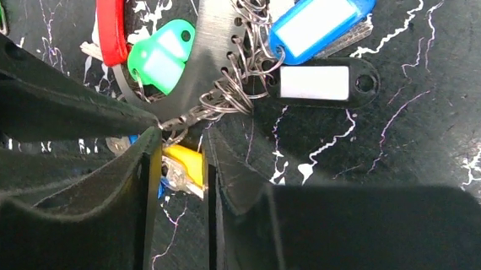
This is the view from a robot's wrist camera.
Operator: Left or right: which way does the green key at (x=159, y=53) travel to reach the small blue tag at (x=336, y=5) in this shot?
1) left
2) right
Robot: 2
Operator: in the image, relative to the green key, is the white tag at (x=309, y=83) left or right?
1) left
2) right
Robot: 2
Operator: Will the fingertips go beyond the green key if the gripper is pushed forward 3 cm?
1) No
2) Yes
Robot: 1
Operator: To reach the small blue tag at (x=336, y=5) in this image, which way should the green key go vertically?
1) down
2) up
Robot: 2
